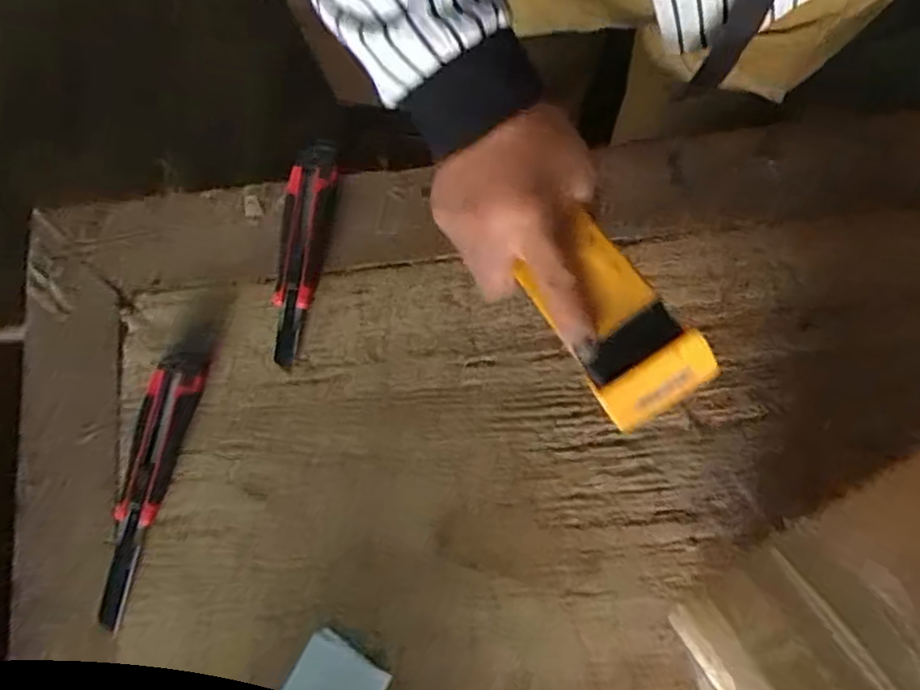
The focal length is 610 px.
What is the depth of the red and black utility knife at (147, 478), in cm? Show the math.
Edges: (191, 360), (97, 622)
Real size parallel to the image plane ≈ 21.7 cm
Size in the image = √((191 − 97)² + (622 − 360)²) = 278 px
Distance = focal length × real size / size in the image = 610 × 21.7 / 278 = 47.6 cm
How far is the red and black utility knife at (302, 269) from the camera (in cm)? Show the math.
Edges: (319, 143), (286, 369)
Real size parallel to the image plane ≈ 19.1 cm
Size in the image = √((319 − 286)² + (369 − 143)²) = 228 px
Distance = focal length × real size / size in the image = 610 × 19.1 / 228 = 51.1 cm
